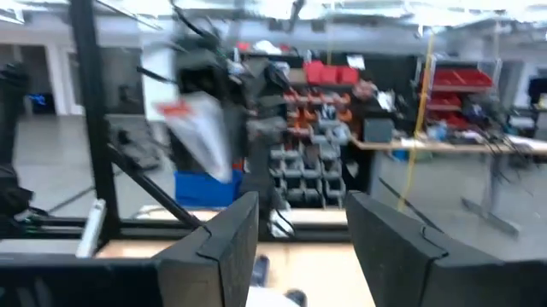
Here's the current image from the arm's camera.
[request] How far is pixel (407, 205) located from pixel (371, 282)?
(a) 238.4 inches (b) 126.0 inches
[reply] (b)
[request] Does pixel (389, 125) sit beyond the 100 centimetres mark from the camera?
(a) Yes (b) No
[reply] (a)
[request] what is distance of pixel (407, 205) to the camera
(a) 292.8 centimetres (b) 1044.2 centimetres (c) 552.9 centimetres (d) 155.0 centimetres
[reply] (a)
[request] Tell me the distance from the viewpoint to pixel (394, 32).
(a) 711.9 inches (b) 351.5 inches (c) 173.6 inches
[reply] (c)
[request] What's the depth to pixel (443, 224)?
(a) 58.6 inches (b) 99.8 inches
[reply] (b)
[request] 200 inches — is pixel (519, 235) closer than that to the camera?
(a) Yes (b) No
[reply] (a)
